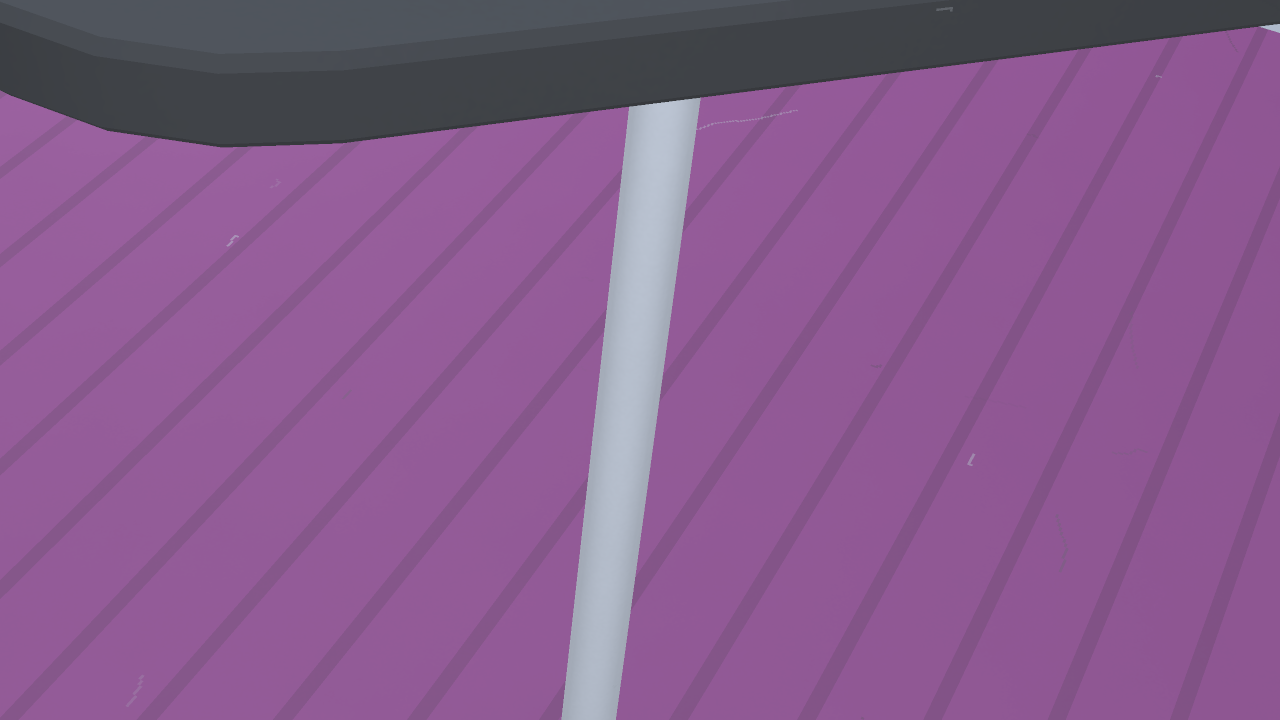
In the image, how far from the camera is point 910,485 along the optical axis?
0.555 metres

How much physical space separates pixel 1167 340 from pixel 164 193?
0.982ft

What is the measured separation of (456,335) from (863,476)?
0.120m

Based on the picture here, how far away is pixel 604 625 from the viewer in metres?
0.345

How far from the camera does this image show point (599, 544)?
33.3 cm

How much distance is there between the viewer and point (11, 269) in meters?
0.588

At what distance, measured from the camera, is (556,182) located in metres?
0.645

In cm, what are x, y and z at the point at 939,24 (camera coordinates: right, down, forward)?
(2.4, -2.7, 16.6)

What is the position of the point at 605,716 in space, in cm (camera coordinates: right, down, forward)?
(-0.6, 6.1, 36.1)

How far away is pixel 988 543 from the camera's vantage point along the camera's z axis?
54.1 cm

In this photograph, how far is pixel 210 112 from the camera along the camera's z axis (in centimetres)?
14.9

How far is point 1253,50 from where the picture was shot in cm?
74.7

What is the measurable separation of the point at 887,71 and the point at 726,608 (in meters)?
0.358

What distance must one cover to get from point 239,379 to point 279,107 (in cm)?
42.1

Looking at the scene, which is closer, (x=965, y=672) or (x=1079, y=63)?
(x=965, y=672)

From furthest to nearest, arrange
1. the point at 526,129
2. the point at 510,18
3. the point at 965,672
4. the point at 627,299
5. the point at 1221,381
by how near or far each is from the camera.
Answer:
the point at 526,129 > the point at 1221,381 > the point at 965,672 > the point at 627,299 > the point at 510,18

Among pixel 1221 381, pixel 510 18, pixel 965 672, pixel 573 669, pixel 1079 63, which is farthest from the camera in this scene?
pixel 1079 63

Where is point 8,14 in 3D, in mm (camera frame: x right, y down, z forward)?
(-45, -25, 149)

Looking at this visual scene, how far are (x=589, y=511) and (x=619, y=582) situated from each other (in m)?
0.015

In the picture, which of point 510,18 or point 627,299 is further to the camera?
point 627,299

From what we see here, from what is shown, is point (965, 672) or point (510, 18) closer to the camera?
point (510, 18)

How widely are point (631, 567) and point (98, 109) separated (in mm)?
199

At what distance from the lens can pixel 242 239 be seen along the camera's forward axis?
0.608 m
